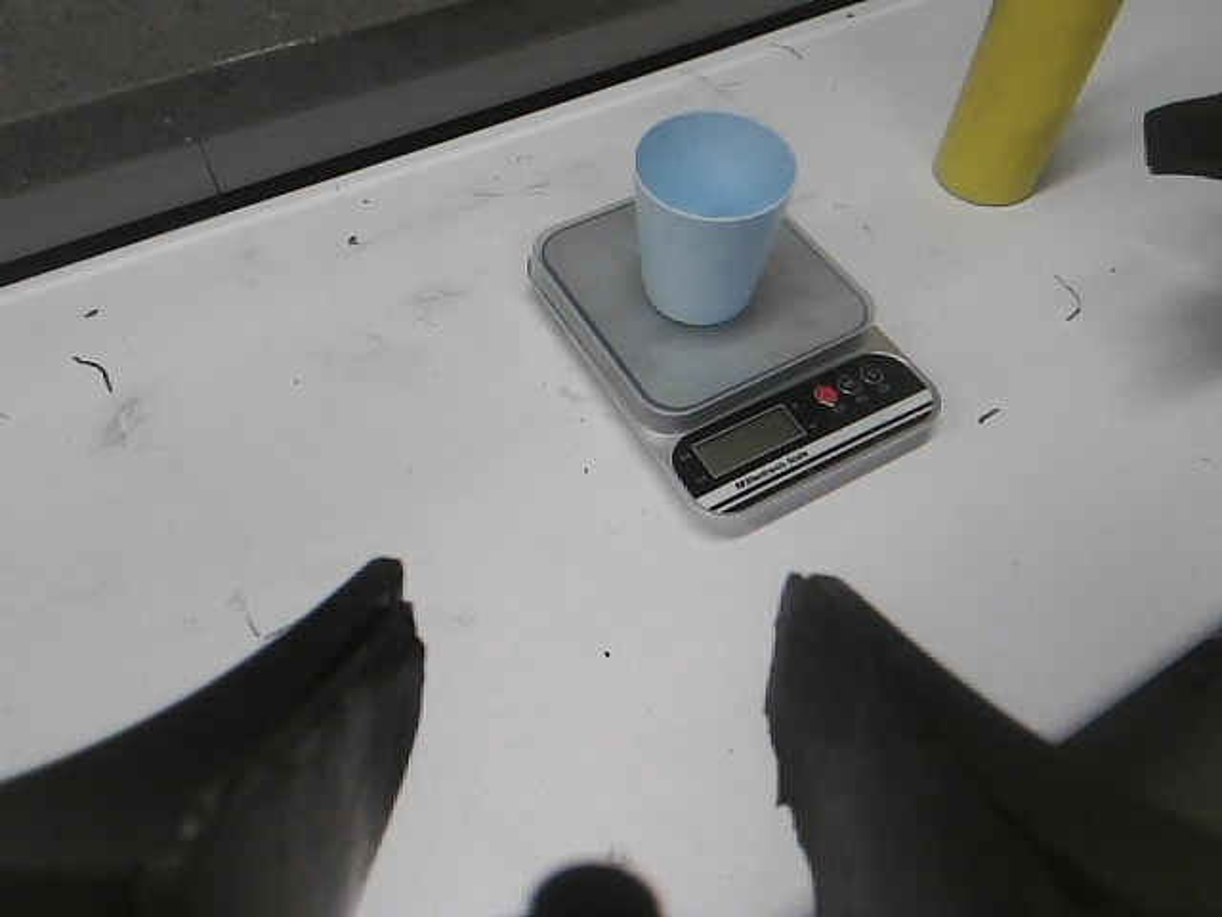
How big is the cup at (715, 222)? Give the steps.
True size: about 10.1 cm
Edge pixels: (715, 111), (715, 323)
Size in the image = 323 - 111 = 212 px
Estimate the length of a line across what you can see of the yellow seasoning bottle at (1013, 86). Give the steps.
True size: about 6.2 cm
Edge pixels: (970, 66), (1069, 112)
Size in the image = sqrt((1069 - 970)^2 + (112 - 66)^2) = 109 px
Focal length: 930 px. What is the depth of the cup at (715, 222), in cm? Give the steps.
Distance = focal length * true size / size in the image = 930 * 10.1 / 212 = 44.3 cm
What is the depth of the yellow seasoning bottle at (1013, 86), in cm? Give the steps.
Distance = focal length * true size / size in the image = 930 * 6.2 / 109 = 52.9 cm
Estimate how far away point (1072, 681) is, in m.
0.407
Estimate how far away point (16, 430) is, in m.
0.476
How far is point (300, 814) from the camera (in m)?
0.082
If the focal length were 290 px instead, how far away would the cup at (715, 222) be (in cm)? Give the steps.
Distance = focal length * true size / size in the image = 290 * 10.1 / 212 = 13.8 cm
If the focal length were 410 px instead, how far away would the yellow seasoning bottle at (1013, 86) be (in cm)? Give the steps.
Distance = focal length * true size / size in the image = 410 * 6.2 / 109 = 23.3 cm
